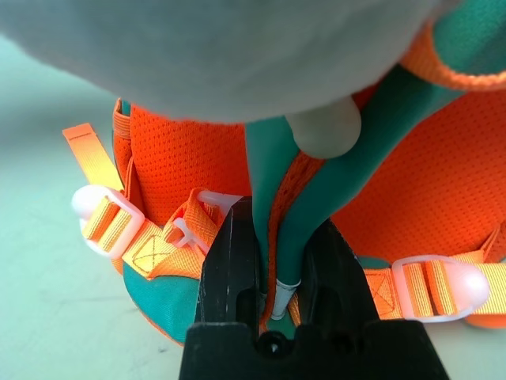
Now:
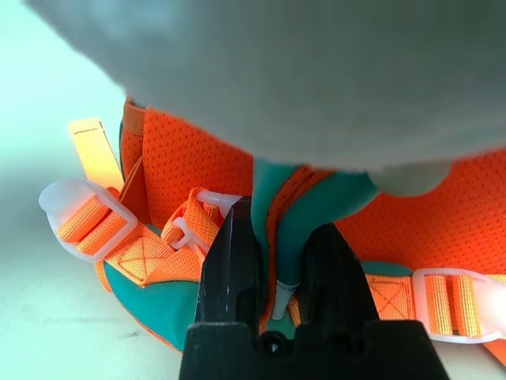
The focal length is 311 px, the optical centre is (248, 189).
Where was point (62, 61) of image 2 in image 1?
[53, 73]
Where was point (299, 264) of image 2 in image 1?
on the gripper
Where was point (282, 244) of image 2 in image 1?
on the gripper
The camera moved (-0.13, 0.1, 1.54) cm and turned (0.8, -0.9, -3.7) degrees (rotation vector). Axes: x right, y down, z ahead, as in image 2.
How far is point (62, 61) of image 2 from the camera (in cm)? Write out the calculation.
Match in image 1: (53, 73)
Lens distortion: small
With the camera's turn undone = (53, 73) rotated by (-0.8, 0.9, 3.7) degrees = (68, 67)
Disparity in x = 68 - 62 = 6 px, too small to triangulate
Depth by eye ≈ 37.3 cm
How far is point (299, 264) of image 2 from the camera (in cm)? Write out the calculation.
Match in image 1: it moves with the camera, so can't triangulate
Depth by eye ≈ 9.6 cm
